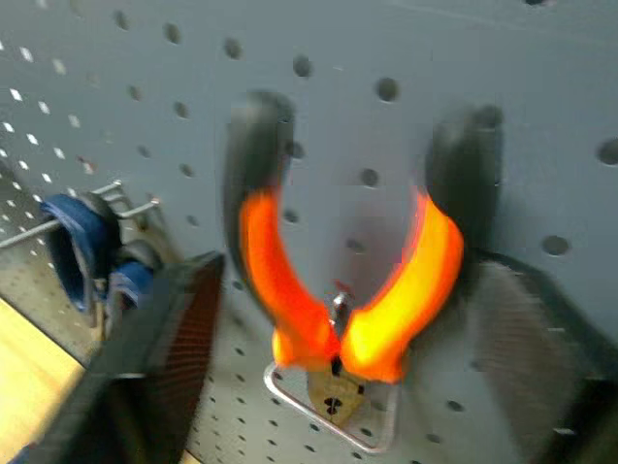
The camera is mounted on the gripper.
Input: depth of the pliers at pixel x=382, y=334
Give it in centimetres.
Output: 10cm
Input: Please tell me the depth of the surface at x=45, y=96 as seen from the camera. Give it in centimetres.
Output: 17cm
Input: Looking from the camera, how much further away is the surface at x=353, y=222 than the surface at x=518, y=424 (centimetres)?
Output: 5cm
Input: I want to know how far the surface at x=81, y=345 is from the camera. Give it in centimetres.
Output: 37cm
Input: I need to know if the surface at x=467, y=248 is closer than 4cm to the camera.
Output: no
Input: Compute the depth of the surface at x=470, y=332 in camera coordinates. Give it in centimetres.
Output: 9cm
Input: depth from camera for the surface at x=405, y=44
Give it in centimetres.
Output: 9cm
